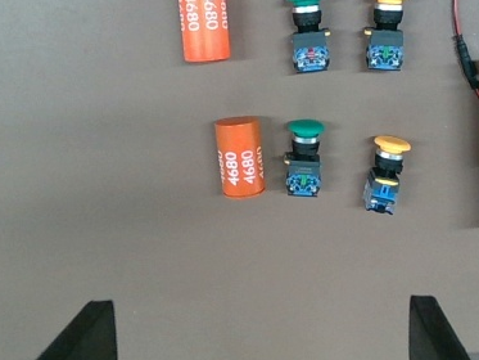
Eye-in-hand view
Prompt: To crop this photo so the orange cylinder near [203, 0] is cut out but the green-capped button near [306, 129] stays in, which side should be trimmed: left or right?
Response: left

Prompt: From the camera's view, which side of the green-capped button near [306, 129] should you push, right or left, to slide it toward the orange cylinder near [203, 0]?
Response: right

